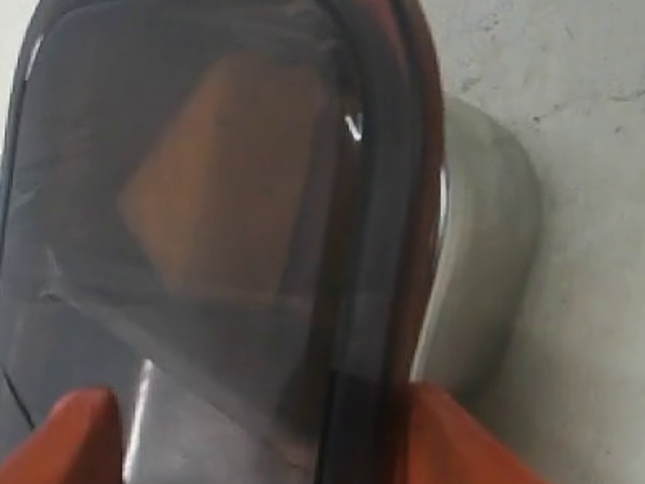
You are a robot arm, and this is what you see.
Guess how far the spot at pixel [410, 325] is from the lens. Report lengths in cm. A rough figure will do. Its depth is about 12 cm.
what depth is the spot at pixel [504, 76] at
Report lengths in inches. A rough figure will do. Around 8 in.
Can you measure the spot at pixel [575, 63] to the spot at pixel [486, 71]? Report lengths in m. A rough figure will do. It comes to 0.02 m.
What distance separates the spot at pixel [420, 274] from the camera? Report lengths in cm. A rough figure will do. Somewhere near 12 cm.
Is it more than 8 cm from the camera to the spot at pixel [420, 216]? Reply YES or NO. YES
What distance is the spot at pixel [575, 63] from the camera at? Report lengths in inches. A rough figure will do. Looks like 7 in.
